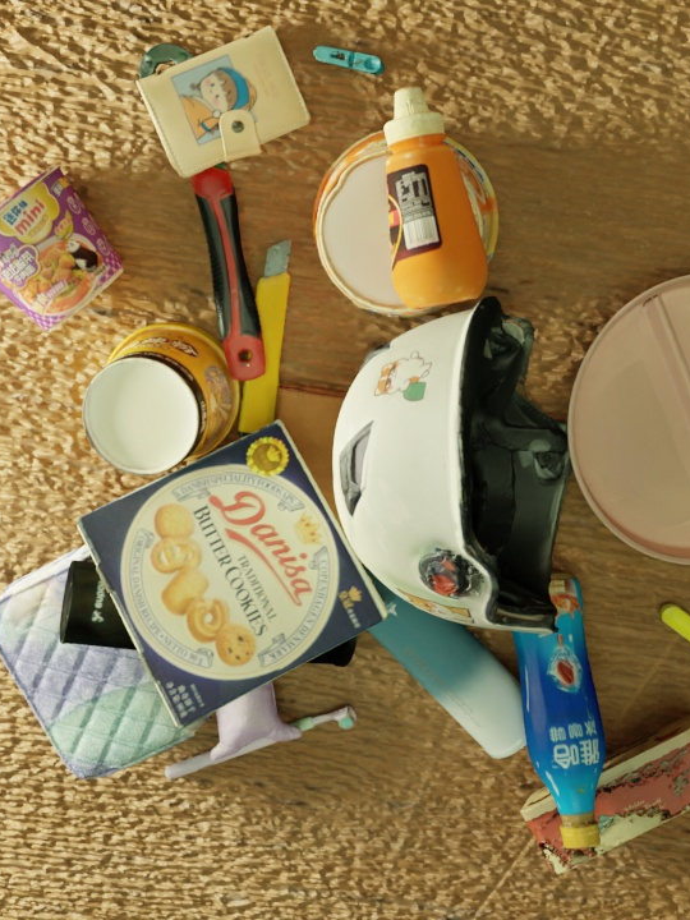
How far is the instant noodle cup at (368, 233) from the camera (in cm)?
89.5
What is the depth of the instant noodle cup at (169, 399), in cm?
94.9
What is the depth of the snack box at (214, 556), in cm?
91.3
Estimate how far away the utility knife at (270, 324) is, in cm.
97.7
